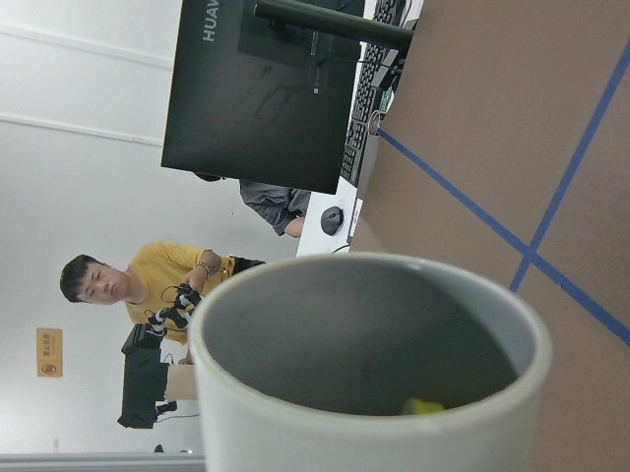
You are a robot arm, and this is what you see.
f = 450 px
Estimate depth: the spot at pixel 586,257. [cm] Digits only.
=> 35.5
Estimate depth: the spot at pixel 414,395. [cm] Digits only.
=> 14.4
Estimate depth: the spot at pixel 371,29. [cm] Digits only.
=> 74.5
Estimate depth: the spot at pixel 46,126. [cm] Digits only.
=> 239.9
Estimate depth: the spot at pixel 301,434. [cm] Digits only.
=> 8.2
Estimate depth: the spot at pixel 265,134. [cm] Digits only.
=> 79.6
